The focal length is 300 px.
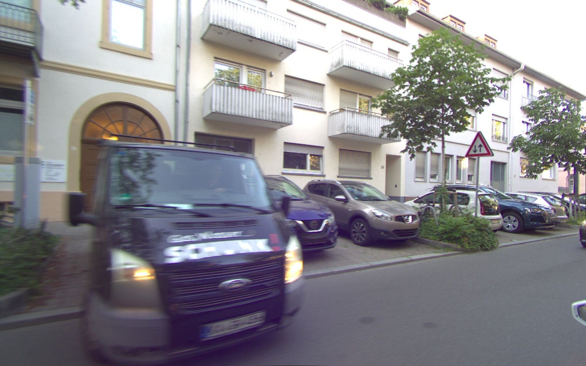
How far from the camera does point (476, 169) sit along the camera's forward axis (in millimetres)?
20788

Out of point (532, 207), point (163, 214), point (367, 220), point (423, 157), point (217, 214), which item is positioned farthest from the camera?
point (423, 157)

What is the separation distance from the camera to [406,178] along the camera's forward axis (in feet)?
55.4

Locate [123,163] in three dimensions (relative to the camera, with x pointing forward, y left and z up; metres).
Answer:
(3.76, 2.15, 0.26)

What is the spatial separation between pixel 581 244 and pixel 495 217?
2193 millimetres

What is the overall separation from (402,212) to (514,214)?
6496 mm

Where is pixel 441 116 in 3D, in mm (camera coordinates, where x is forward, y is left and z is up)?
(8761, -4269, 1943)

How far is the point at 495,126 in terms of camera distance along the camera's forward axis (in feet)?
75.9

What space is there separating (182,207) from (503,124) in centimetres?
2672

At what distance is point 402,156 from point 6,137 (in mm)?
16264

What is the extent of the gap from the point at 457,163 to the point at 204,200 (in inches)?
819

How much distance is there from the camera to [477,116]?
20813mm

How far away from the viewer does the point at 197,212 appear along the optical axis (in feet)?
9.16

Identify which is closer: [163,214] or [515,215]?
[163,214]

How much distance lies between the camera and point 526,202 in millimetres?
11005

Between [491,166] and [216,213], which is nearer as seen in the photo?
[216,213]

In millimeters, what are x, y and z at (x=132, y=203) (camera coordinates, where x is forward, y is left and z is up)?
(2665, 1449, -155)

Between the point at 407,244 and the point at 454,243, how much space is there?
45.1 inches

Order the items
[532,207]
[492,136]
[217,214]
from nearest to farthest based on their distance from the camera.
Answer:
[217,214] → [532,207] → [492,136]

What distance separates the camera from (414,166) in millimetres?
17528

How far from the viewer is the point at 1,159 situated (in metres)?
8.04

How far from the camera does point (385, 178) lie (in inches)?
682

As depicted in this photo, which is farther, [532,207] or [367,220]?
[532,207]
